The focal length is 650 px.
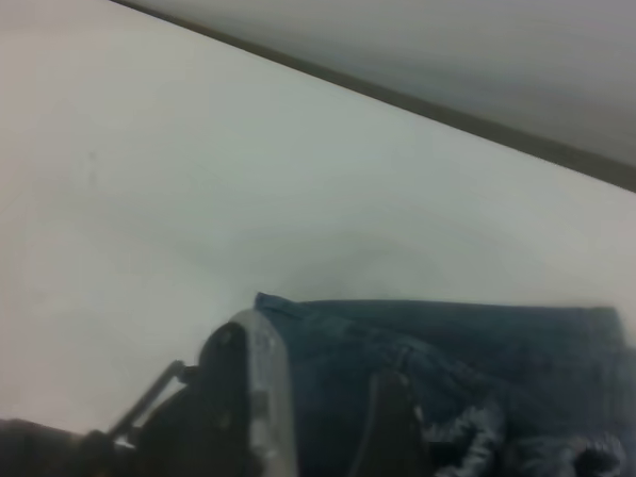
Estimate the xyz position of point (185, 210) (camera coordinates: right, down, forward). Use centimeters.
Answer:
(-11.4, -2.4, 55.8)

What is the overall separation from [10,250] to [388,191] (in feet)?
1.220

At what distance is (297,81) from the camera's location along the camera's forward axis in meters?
0.565

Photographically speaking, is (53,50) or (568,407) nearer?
(568,407)

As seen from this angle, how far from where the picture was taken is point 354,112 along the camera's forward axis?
53.5cm

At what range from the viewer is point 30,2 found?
0.767 metres

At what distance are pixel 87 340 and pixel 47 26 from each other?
0.398 metres

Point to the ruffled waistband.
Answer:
(474, 445)

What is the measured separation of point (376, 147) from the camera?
515mm

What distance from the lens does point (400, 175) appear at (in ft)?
1.637

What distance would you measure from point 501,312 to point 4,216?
48.7 cm

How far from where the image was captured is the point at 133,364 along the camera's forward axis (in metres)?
0.513

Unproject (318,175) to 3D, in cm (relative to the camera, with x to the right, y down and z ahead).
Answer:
(0.0, -5.1, 52.3)

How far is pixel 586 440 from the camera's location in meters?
0.373

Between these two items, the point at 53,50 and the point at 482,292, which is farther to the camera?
the point at 53,50

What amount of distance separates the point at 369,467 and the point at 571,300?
36.8 centimetres

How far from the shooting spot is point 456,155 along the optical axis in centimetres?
49.0
